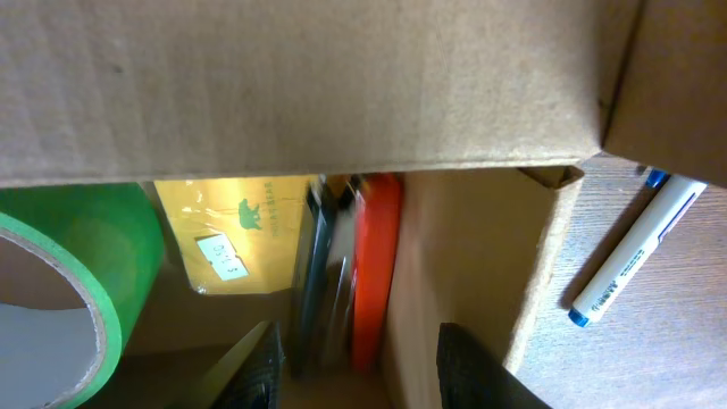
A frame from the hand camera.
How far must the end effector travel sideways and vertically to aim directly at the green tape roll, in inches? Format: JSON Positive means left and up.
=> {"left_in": 3.1, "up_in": 0.9}
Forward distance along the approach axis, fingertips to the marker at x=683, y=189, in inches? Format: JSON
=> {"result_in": 4.0}
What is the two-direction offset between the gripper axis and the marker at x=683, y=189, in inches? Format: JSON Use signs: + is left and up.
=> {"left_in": -6.4, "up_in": 0.0}
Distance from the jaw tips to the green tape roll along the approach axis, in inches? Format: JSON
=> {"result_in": 0.7}
